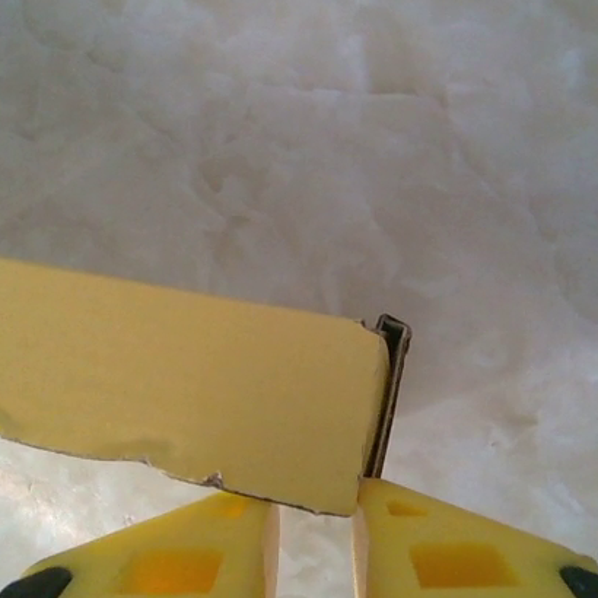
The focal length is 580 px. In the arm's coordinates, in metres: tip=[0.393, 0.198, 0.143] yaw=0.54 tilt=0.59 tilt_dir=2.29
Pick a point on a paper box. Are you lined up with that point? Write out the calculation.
Paper box: pixel (107, 359)
Where the gripper would land: (314, 508)
Error right in the image ≈ -0.031 m
Error up in the image ≈ 0.024 m
Image right, in the arm's axes = (cos(yaw), sin(yaw)) = (cos(0.54), sin(0.54)) = (0.858, 0.514)
Image up, in the arm's axes = (-sin(yaw), cos(yaw)) = (-0.514, 0.858)
Move = error right × image right + error up × image up = -0.031 × (0.858, 0.514) + 0.024 × (-0.514, 0.858) = (-0.039, 0.005) m
Target = tip + move = (0.393, 0.198) + (-0.039, 0.005) = (0.354, 0.203) m
Length of the move = √((-0.039)² + 0.005²) = 0.039 m
Lined up (within 0.02 m)? 0.039 ≥ 0.02, so no
